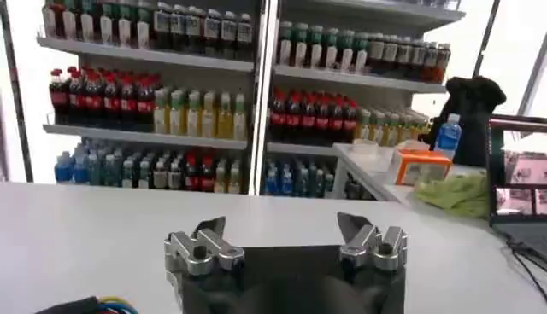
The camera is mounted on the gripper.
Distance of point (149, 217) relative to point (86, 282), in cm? roughly 16.3 cm
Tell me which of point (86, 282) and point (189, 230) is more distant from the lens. point (189, 230)
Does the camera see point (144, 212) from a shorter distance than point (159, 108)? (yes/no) yes
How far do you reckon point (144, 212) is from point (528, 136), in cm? roughly 84.5 cm
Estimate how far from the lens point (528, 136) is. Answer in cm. roughly 64.6 cm
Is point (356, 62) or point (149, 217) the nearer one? point (149, 217)
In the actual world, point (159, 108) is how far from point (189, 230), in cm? roughly 95.6 cm
